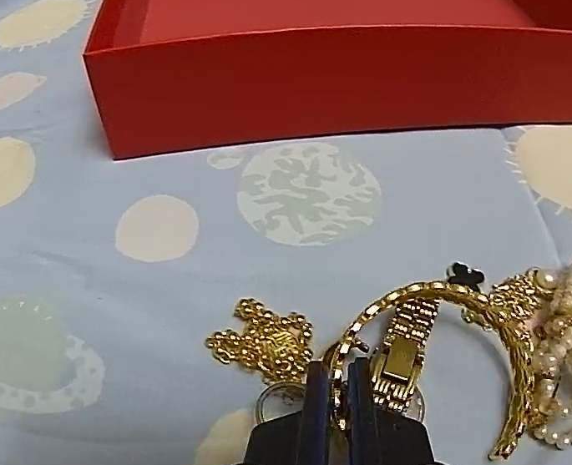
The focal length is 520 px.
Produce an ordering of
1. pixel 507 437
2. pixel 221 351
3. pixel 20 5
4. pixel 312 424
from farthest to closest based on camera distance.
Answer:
1. pixel 20 5
2. pixel 221 351
3. pixel 507 437
4. pixel 312 424

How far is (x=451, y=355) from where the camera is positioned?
0.470 feet

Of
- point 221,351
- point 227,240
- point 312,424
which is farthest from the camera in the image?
point 227,240

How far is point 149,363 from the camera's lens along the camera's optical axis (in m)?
0.142

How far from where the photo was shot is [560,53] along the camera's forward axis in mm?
180

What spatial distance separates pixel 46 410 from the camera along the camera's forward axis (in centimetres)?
13.1

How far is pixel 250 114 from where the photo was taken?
0.624ft

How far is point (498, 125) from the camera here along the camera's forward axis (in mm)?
213

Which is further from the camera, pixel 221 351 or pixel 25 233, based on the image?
pixel 25 233

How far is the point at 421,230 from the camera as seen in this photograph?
6.85 inches

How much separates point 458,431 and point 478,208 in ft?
0.282

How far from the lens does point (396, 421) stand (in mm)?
96

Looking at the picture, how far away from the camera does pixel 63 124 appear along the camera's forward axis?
213 mm

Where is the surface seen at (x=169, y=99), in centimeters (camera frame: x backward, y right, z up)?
(-17.9, -4.2, 4.7)

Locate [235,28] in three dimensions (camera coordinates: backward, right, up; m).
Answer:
(-0.263, -0.029, 0.109)

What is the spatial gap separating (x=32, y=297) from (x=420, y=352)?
12.3 cm

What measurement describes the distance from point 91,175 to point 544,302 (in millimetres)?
170

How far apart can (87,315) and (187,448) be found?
5.4cm

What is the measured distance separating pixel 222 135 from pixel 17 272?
0.091 m

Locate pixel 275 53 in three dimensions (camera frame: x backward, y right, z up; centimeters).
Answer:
(-17.1, -0.5, 6.1)

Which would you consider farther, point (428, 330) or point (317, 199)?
point (317, 199)

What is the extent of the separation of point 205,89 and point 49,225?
7.5 centimetres

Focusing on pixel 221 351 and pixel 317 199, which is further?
pixel 317 199
